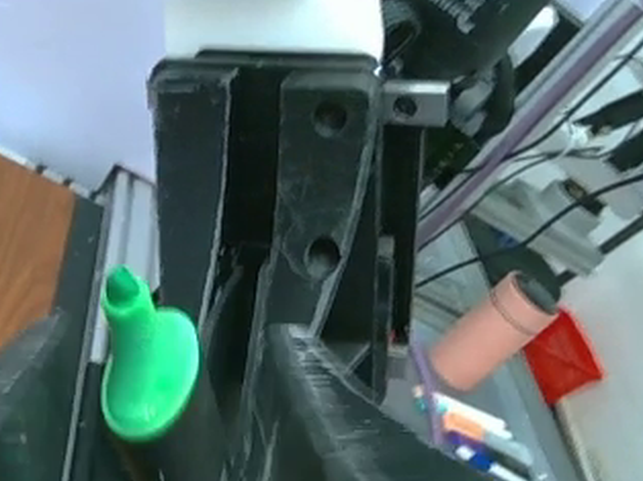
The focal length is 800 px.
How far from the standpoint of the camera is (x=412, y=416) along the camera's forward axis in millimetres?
820

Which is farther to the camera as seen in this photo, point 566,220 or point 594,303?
point 594,303

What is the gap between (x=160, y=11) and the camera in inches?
27.79

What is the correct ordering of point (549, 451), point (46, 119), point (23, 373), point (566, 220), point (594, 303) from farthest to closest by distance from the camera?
1. point (594, 303)
2. point (566, 220)
3. point (549, 451)
4. point (46, 119)
5. point (23, 373)

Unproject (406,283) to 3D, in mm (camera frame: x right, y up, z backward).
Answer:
(23, -12, -233)

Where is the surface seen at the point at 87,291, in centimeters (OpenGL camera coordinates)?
(-19.8, -4.3, -65.6)

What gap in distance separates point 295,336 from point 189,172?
7.8 cm

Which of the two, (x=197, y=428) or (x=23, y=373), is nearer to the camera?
(x=23, y=373)

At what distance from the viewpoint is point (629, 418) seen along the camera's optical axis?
8.707 feet

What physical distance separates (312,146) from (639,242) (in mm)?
2922

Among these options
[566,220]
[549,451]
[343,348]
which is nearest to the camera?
[343,348]

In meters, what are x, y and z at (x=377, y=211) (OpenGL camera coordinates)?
(0.014, 0.007, -0.205)

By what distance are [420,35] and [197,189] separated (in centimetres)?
10.3

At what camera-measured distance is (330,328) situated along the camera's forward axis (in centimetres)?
21.6

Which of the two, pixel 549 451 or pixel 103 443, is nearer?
pixel 103 443

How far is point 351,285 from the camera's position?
0.212 m

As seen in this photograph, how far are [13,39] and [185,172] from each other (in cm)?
59.1

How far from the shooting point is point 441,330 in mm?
995

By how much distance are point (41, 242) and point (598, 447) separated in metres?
2.411

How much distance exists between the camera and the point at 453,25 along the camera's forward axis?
0.258 metres

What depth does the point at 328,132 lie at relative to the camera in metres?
0.189

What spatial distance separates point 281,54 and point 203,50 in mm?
22

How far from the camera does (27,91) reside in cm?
73.8
